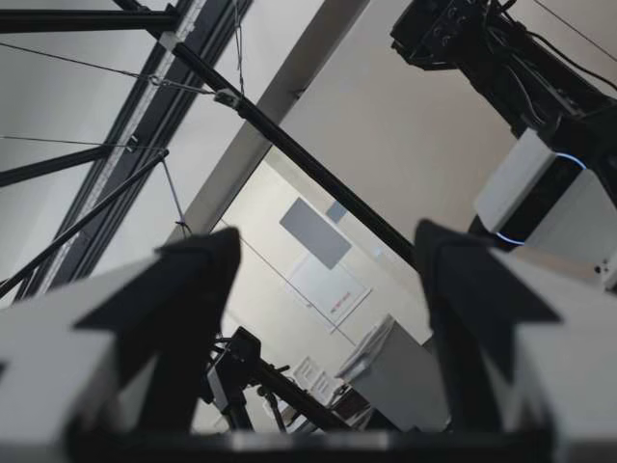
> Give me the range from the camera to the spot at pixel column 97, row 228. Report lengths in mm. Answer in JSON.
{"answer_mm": 4731}
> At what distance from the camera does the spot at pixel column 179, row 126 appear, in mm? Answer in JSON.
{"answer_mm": 4419}
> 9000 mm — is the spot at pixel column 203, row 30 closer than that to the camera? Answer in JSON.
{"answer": true}
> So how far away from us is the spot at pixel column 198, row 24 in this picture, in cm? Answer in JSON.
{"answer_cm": 420.1}
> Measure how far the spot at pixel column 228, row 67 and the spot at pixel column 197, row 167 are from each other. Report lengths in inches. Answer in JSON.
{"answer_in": 30.0}
